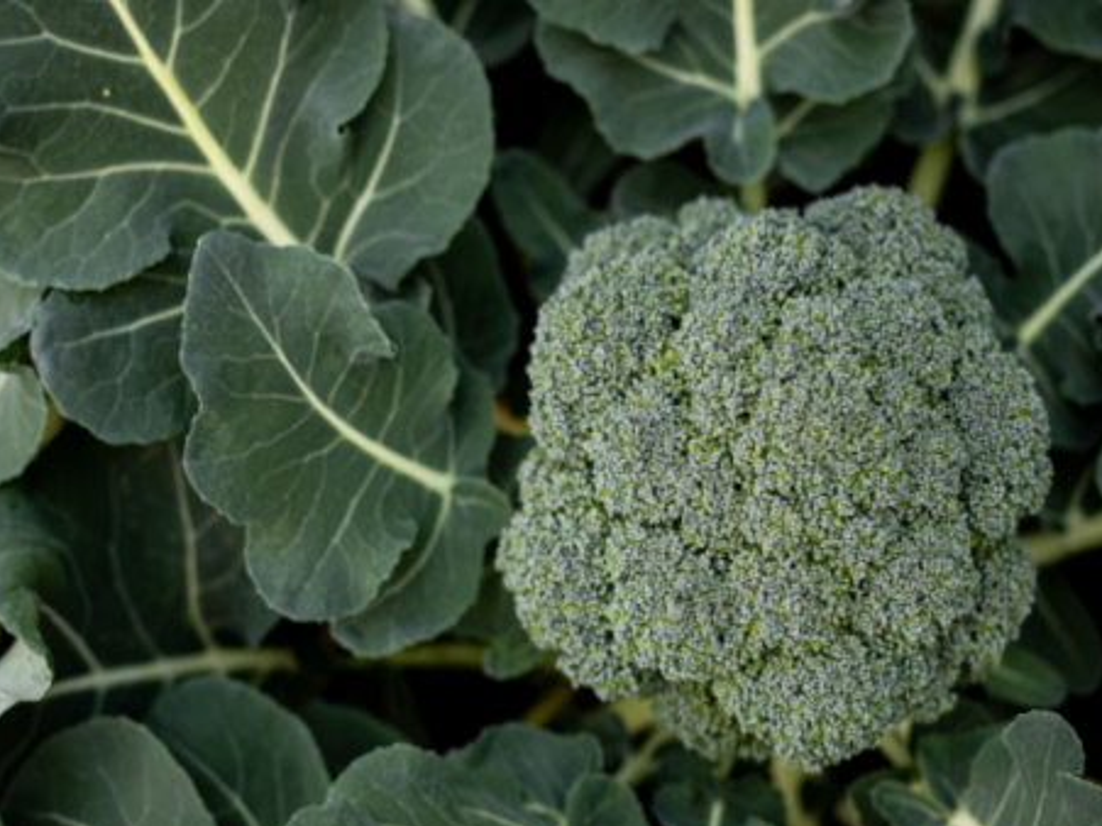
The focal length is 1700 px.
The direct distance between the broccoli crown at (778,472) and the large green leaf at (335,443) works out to 123 millimeters.
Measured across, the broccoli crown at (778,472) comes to 146 millimeters.
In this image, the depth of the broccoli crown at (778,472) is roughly 451 millimeters.
